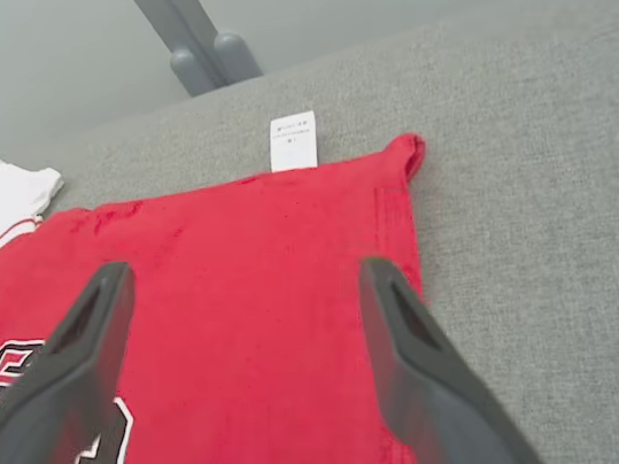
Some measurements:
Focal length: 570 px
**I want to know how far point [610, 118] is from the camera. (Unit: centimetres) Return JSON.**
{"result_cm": 28.0}

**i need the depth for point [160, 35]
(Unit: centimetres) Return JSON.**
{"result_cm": 70.6}

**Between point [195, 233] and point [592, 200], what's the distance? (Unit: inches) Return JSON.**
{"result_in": 7.6}

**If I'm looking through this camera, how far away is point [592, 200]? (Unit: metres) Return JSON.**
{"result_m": 0.258}

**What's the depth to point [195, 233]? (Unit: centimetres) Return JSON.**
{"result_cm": 32.1}

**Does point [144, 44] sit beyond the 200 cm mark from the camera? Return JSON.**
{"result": false}

